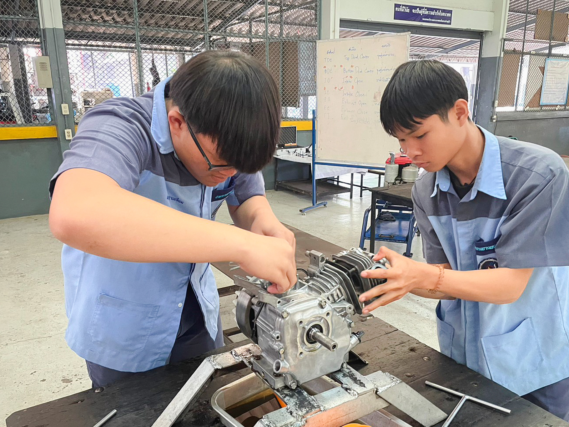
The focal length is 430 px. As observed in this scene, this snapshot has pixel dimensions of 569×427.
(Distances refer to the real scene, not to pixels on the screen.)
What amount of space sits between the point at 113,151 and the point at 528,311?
3.49ft

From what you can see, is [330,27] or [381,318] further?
[330,27]

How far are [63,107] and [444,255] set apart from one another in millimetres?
4853

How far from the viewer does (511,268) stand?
3.35 ft

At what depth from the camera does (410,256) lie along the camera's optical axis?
12.3ft

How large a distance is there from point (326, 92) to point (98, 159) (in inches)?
166

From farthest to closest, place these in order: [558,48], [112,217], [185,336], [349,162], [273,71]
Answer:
[558,48] > [273,71] > [349,162] > [185,336] > [112,217]

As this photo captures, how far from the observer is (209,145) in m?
0.83

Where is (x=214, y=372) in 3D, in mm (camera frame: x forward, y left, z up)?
(978, 159, -360)

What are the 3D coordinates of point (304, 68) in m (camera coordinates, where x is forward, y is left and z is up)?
(6.32, -0.30, 2.13)

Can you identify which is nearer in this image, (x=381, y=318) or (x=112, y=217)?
(x=112, y=217)

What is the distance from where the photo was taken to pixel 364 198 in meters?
6.02

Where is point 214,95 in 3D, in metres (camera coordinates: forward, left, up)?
(0.77, 0.13, 0.21)

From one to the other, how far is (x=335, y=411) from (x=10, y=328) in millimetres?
2629

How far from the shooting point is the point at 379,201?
15.5 ft

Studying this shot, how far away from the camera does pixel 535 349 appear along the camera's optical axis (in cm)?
111

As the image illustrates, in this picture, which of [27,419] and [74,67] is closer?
[27,419]

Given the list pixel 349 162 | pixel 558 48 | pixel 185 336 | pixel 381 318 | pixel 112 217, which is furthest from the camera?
pixel 558 48

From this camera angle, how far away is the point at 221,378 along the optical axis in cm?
113

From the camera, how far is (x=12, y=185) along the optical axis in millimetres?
4987

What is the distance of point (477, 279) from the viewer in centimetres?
102

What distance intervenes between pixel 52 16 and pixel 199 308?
482cm

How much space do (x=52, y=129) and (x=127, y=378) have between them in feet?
15.5
